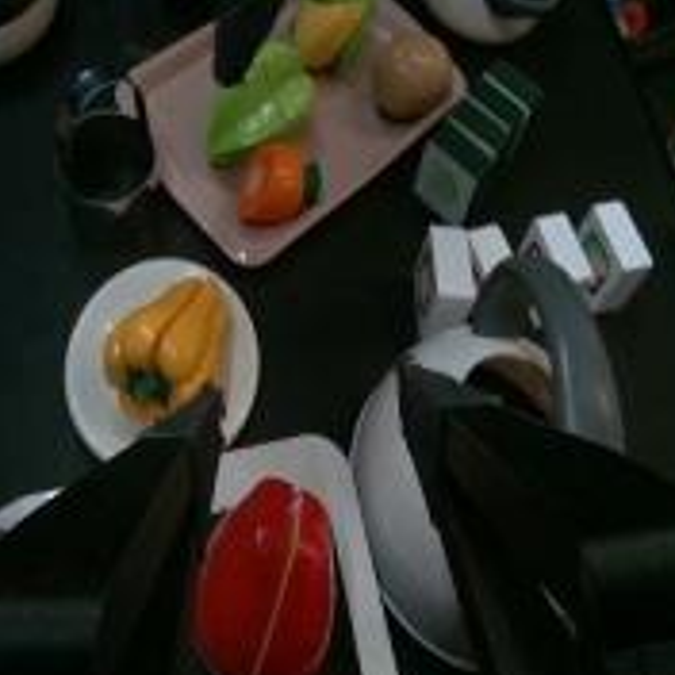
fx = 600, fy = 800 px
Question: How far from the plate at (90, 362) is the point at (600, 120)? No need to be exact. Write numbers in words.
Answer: Thirty-five centimetres

